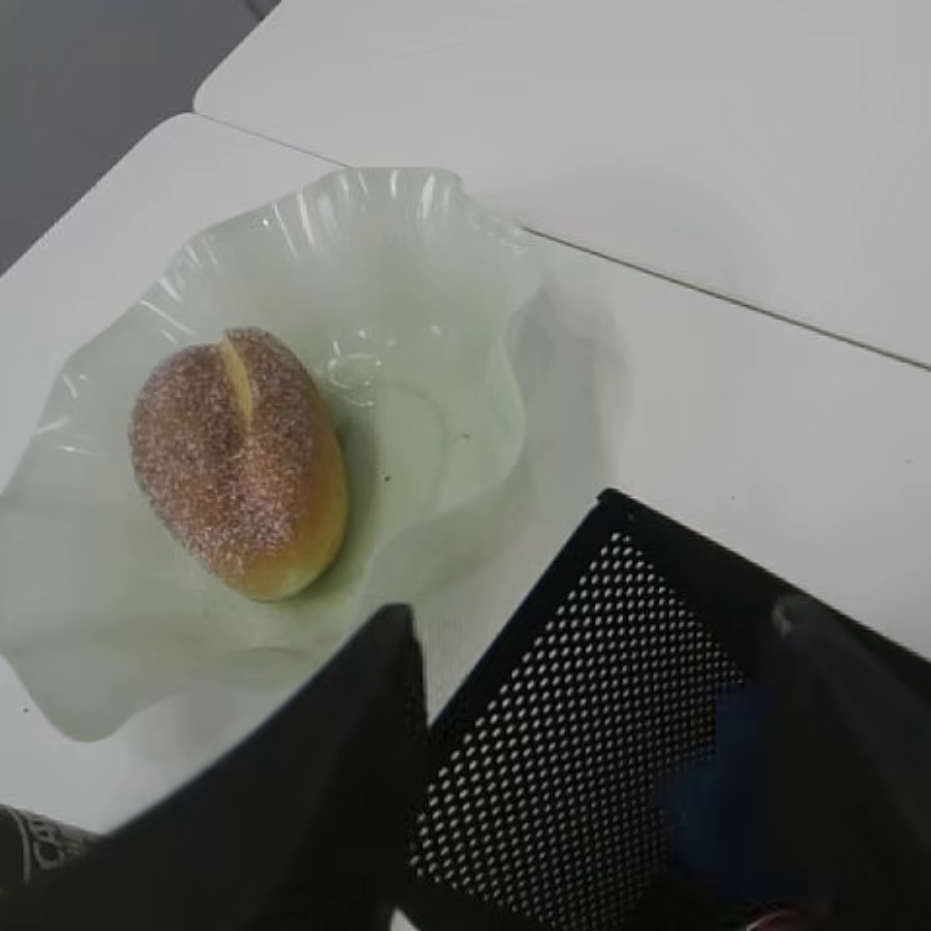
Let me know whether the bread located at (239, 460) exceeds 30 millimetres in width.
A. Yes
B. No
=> A
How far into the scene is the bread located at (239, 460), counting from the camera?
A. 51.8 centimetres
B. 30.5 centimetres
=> B
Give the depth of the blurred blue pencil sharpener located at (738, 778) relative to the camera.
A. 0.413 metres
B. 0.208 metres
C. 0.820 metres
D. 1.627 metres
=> B
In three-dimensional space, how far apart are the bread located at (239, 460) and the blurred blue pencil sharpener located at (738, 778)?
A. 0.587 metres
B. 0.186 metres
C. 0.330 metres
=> B
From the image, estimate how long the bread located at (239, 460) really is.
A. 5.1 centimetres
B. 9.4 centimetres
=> B
